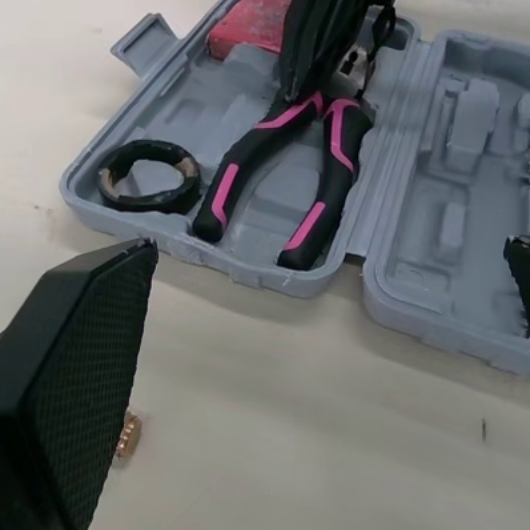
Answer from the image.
Would cropping away the left half of the photo leave the black tape roll in it?
no
Which way should the black tape roll slide to get farther from the centre of the photo, left or right?
left
Were the tool case at pixel [461, 100] exchanged with an item placed at the very middle of the picture, in which direction, right or left, would the tool case at pixel [461, 100] be carried?
left
